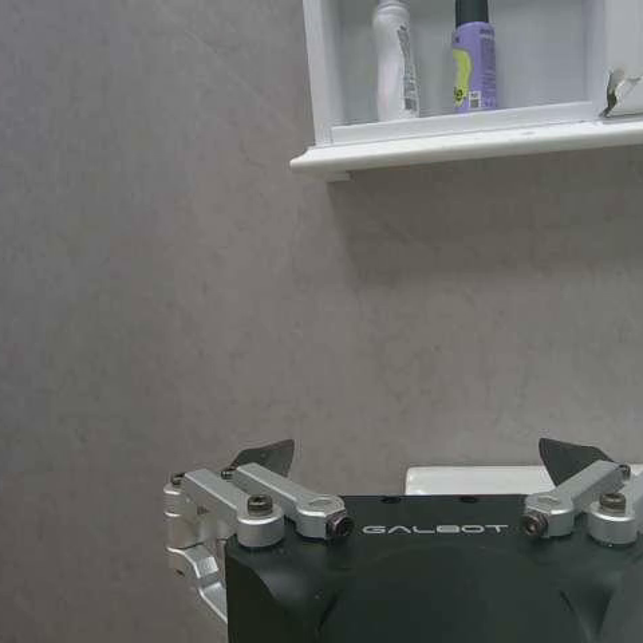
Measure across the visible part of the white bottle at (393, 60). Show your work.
Real span ≈ 3.6 cm
Endpoints: (377, 61), (413, 59)
Span in the image = √((413 − 377)² + (61 − 59)²) = 36 px
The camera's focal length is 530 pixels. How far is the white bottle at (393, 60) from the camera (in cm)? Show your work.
Depth = focal length × real span ÷ span in the image = 530 × 3.6 ÷ 36 = 53.0 cm
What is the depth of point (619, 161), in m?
0.563
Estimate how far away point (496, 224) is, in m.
0.588
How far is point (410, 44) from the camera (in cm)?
51.6
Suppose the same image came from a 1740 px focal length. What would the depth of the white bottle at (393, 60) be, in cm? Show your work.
Depth = focal length × real span ÷ span in the image = 1740 × 3.6 ÷ 36 = 174.0 cm
